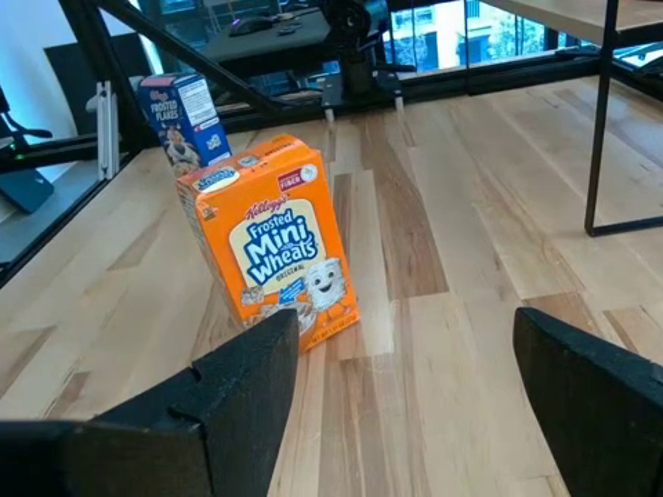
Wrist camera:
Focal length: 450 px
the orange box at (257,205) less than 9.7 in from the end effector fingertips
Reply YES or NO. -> YES
